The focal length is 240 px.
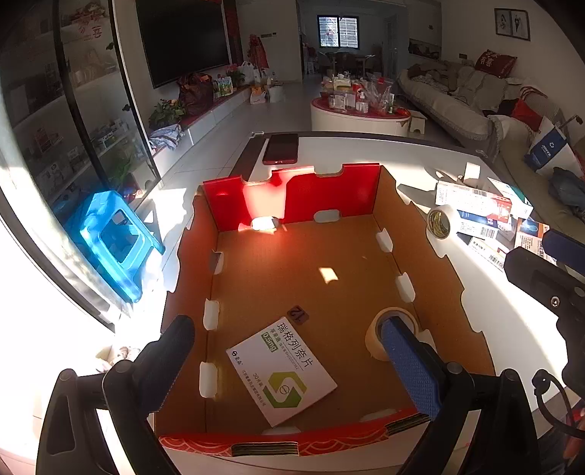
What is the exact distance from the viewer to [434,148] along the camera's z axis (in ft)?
1.713

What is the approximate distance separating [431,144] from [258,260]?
587 mm

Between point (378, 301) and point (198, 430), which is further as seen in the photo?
point (378, 301)

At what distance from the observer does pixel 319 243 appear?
0.971ft

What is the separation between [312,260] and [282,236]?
55mm

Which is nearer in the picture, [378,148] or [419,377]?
[419,377]

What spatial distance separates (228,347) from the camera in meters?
0.200

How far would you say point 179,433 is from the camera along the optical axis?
0.111m

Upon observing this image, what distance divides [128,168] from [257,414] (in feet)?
7.031

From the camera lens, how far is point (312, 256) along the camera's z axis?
280 mm

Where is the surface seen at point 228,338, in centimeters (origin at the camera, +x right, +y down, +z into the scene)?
(-6.3, 9.9, 20.6)

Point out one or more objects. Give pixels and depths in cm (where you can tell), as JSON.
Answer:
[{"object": "blue plastic stool", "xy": [116, 242]}, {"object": "beige tape roll", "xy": [379, 330]}, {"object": "white medicine packet", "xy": [282, 370], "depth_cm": 18.0}, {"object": "open cardboard box", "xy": [425, 272], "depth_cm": 20.7}]

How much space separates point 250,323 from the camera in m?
0.218

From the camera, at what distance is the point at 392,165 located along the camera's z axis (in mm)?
435

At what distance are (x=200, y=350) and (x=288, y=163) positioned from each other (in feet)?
1.187

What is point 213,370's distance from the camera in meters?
0.185

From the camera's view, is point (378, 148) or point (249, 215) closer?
point (249, 215)

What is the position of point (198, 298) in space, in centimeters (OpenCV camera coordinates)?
(-9.5, 6.1, 21.5)
